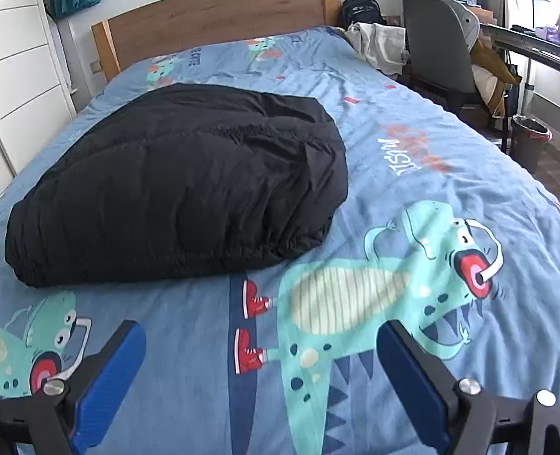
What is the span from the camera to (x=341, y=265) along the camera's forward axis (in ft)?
1.144

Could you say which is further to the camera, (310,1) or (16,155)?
(310,1)

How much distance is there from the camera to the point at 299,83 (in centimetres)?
97.0

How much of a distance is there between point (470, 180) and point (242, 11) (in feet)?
5.538

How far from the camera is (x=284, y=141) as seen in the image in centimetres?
37.9

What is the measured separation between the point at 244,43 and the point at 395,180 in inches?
54.20

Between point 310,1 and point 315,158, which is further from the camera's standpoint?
point 310,1

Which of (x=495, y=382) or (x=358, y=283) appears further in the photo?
(x=358, y=283)

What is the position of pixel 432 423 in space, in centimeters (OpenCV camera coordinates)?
(4.2, 5.1, 6.3)

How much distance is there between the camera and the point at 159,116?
1.336 ft

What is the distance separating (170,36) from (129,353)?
78.43 inches

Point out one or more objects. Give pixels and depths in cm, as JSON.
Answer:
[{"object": "grey chair", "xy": [437, 43], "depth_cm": 108.2}]

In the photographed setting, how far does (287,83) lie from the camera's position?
3.218 ft

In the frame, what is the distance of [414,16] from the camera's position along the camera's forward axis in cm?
110.7

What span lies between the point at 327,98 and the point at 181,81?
83.4 centimetres

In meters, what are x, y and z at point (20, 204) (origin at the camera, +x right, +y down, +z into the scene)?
(-0.421, -0.041, 0.374)

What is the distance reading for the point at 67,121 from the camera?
1.525 meters

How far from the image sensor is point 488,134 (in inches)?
62.87
